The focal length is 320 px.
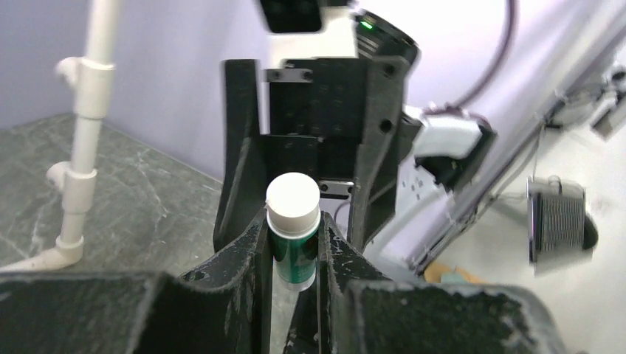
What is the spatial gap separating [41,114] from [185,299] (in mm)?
961

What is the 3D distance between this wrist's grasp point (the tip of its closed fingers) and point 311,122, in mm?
88

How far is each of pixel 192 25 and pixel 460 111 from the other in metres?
0.620

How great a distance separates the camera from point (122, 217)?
24.00 inches

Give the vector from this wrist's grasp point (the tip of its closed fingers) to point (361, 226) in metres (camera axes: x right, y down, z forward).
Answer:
(0.030, 0.006, 0.009)

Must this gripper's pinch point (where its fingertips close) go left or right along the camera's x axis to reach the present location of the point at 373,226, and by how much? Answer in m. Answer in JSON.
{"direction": "right", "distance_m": 0.043}

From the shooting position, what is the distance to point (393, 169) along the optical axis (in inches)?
8.16

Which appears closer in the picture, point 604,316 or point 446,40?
point 446,40

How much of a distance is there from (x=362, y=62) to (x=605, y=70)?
0.697 meters

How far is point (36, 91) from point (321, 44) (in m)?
0.802

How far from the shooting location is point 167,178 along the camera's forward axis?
0.761 m

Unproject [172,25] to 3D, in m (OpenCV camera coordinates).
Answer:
(-0.331, -0.363, 0.747)

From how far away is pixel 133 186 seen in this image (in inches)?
26.97

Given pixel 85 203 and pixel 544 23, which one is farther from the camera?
pixel 544 23

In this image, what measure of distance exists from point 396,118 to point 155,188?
66.6cm

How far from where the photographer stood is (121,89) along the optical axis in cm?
83.8

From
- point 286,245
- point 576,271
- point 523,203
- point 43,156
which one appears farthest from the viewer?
point 576,271

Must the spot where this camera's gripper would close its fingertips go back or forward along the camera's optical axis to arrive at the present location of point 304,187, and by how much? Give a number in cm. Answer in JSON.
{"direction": "back", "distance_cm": 4.2}

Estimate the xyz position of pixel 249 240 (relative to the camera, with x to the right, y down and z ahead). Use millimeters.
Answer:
(-20, 20, 101)

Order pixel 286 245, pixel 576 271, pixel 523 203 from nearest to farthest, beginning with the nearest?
pixel 286 245
pixel 523 203
pixel 576 271

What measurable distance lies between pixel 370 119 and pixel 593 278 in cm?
131.5

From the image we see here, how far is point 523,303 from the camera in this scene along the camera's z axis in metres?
0.034

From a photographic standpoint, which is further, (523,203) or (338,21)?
(523,203)

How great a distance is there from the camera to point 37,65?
67.8cm

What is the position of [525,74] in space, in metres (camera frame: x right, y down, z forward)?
(0.488, -0.238, 0.720)

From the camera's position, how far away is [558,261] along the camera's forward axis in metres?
0.685

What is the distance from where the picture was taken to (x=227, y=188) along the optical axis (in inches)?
6.92
